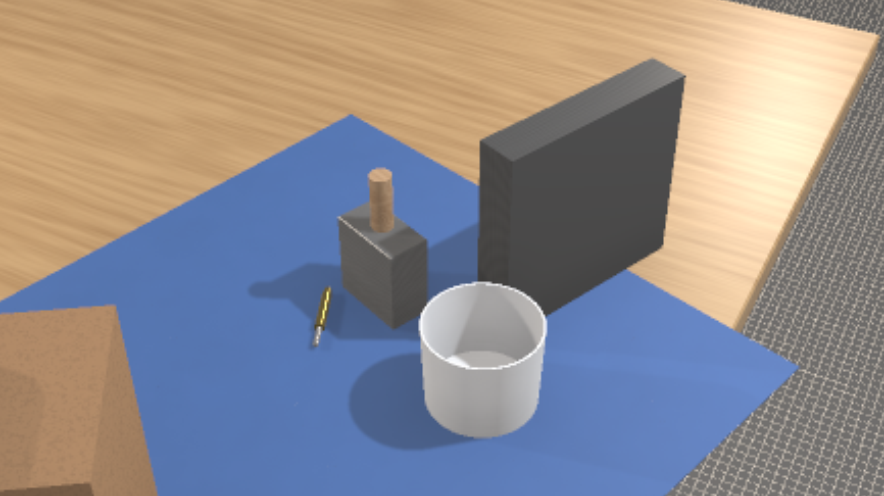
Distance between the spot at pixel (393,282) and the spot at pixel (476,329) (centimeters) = 6.6 centimeters
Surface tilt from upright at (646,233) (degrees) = 0 degrees
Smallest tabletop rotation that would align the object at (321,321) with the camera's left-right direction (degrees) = 86 degrees
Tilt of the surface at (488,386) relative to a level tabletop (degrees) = 88 degrees
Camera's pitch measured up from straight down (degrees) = 51 degrees
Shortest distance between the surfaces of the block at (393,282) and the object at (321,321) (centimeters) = 1.0 centimeters
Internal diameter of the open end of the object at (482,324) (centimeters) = 7.8 centimeters
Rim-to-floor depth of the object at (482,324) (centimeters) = 5.9 centimeters
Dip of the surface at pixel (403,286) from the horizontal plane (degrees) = 90 degrees
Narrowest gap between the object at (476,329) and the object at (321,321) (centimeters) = 8.3 centimeters
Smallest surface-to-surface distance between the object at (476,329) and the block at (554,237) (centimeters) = 1.5 centimeters
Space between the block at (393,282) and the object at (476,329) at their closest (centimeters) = 4.7 centimeters
